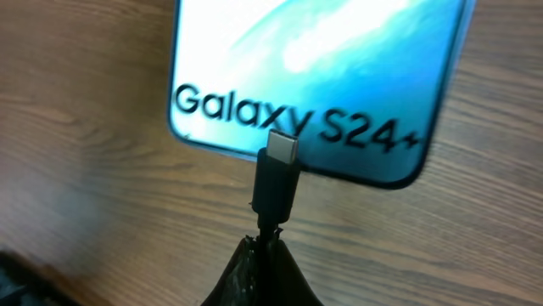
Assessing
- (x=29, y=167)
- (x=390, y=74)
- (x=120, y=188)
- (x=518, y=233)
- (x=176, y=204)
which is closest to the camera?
(x=390, y=74)

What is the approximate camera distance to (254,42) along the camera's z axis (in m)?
0.073

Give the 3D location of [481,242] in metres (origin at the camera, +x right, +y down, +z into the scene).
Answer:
(0.166, 0.071, 0.213)

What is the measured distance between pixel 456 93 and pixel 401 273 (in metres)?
0.155

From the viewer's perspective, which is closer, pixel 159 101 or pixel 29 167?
pixel 159 101

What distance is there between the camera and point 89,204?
333 mm

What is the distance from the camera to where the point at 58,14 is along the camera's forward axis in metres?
0.376

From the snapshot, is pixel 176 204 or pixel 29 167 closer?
pixel 176 204

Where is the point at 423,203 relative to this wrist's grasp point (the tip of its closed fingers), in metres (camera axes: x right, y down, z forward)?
(0.128, 0.008, 0.132)

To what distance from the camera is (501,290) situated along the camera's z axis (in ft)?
0.677

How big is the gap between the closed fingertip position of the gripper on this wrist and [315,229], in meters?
0.166

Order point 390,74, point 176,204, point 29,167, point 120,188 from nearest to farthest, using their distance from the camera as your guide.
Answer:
point 390,74 → point 176,204 → point 120,188 → point 29,167

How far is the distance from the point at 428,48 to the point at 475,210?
0.211 m

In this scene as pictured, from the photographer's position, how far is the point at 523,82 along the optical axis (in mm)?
213

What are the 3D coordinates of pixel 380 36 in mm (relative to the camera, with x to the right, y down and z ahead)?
(26, -27, 65)

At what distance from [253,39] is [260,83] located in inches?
0.47

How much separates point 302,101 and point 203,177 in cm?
23.5

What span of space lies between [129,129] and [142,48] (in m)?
0.098

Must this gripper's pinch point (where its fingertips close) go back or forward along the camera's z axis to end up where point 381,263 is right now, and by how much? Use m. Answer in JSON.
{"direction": "forward", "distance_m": 0.138}

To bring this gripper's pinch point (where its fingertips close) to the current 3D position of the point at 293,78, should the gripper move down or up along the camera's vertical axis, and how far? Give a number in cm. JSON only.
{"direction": "up", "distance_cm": 5.4}

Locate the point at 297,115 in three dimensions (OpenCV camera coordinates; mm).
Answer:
(7, -10, 72)

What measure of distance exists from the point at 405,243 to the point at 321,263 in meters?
0.073

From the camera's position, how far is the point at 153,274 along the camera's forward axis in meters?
0.298

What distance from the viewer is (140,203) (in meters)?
0.310

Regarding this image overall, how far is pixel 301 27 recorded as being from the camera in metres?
0.070

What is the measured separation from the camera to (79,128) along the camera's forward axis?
348 millimetres
